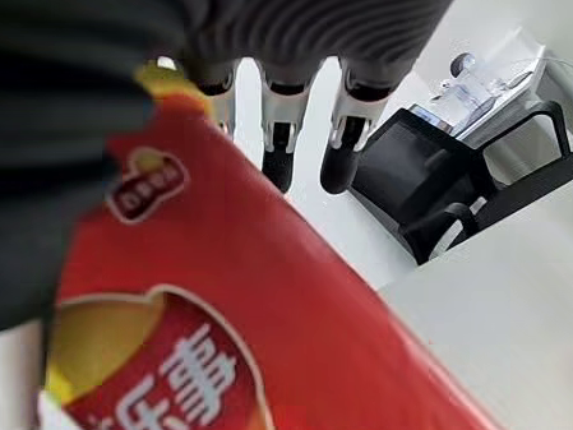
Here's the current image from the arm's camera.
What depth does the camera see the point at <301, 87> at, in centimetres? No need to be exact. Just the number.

13

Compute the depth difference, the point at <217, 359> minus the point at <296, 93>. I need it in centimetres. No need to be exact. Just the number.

-6

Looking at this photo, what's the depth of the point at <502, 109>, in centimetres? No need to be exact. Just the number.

172

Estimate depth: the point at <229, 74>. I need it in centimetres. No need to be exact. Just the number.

12

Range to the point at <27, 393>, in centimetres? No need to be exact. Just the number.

6

